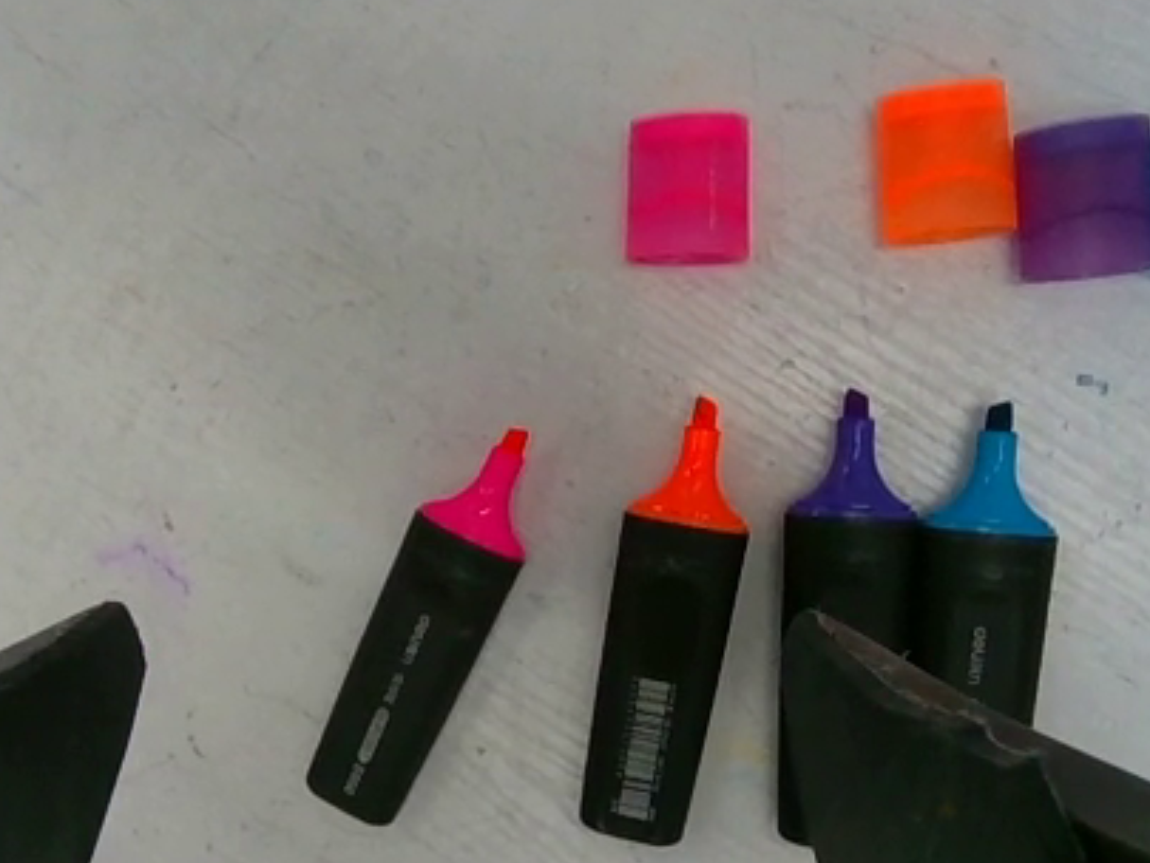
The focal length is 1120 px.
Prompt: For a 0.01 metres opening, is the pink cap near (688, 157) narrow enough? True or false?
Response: False.

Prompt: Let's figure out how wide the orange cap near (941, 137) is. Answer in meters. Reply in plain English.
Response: It's about 0.026 metres across.

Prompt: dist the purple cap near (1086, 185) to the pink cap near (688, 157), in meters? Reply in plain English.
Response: approx 0.080 metres

